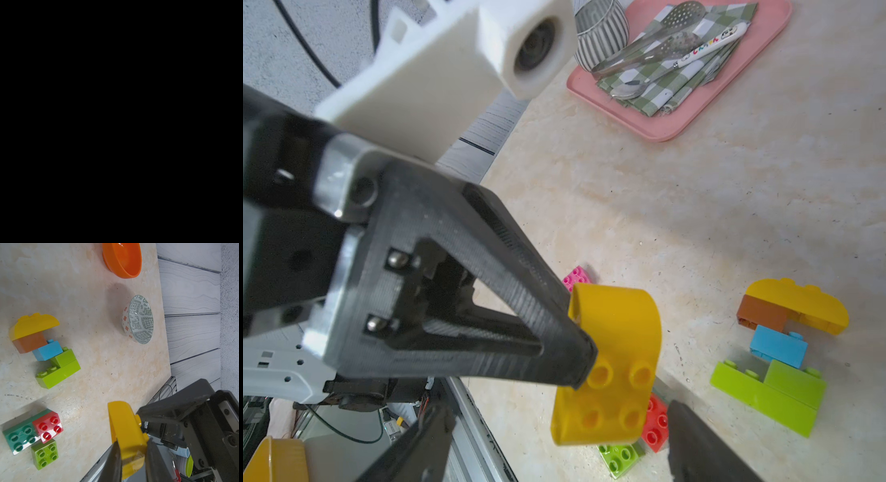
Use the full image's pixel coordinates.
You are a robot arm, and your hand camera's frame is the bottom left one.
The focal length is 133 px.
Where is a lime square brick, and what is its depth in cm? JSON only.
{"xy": [45, 454], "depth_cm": 21.3}
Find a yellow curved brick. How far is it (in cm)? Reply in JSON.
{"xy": [127, 429], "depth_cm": 8.3}
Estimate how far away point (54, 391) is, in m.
0.241
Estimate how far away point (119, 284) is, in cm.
35.6
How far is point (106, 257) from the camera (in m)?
0.287
